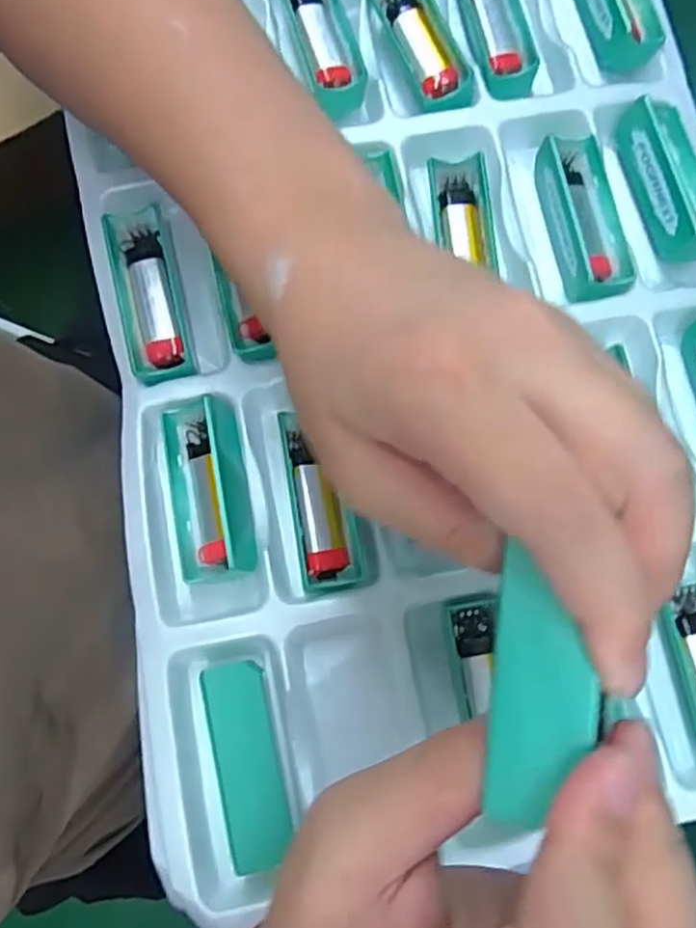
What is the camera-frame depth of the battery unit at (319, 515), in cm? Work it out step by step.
Edges: (297, 430), (319, 583)
Physical size across the view: about 6.9 cm
Size in pixels = sqrt((319 - 297)^2 + (583 - 430)^2) = 155 px
Focal length: about 700 px
Depth = focal length * physical size / size in pixels = 700 * 6.9 / 155 = 31.2 cm
